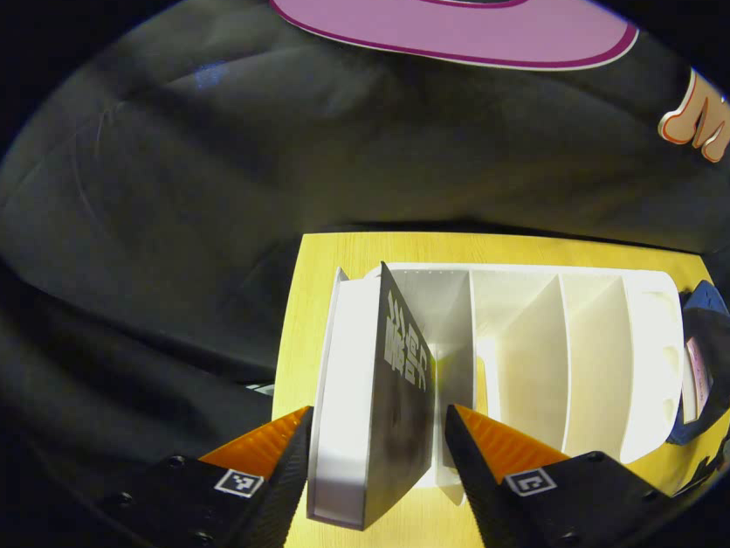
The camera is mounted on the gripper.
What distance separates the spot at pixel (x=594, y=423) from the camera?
Approximately 0.182 m
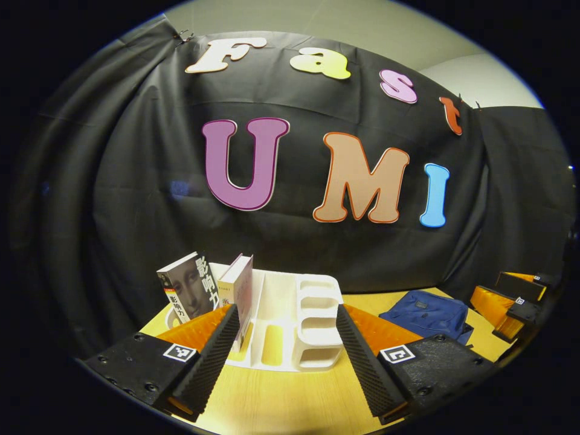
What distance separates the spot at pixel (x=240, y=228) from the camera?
Approximately 0.593 m
